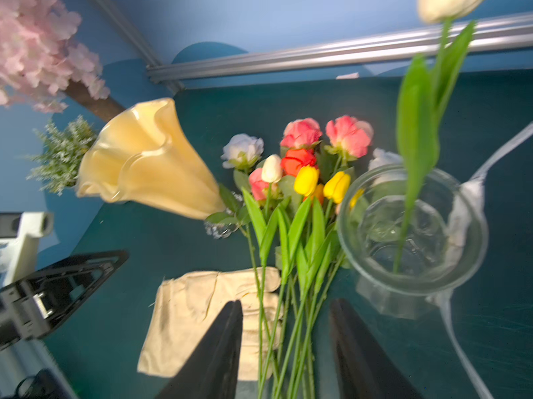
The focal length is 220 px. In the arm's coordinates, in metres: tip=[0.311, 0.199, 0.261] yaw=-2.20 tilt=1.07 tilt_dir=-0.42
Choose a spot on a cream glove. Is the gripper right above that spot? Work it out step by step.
Cream glove: pixel (192, 298)
Spot straight below the gripper: (352, 334)
Error right in the picture: about -0.261 m
Error up in the picture: about 0.050 m
Picture right, in the arm's axes = (cos(yaw), sin(yaw)) = (cos(-2.20), sin(-2.20)) = (-0.589, -0.808)
Picture up, in the arm's axes = (-sin(yaw), cos(yaw)) = (0.808, -0.589)
Move = error right * picture right + error up * picture up = -0.261 * (-0.589, -0.808) + 0.050 * (0.808, -0.589) = (0.194, 0.181) m
New position = tip + move = (0.311, 0.199) + (0.194, 0.181) = (0.505, 0.380) m
Length of the move = sqrt(0.194^2 + 0.181^2) = 0.265 m
Lined up (within 0.02 m)? 0.265 >= 0.02, so no
